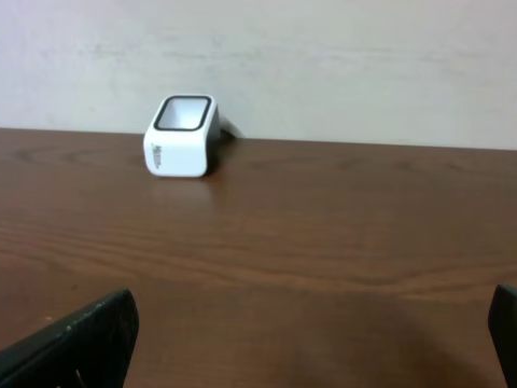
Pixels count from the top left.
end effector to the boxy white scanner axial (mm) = 387
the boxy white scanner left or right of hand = left
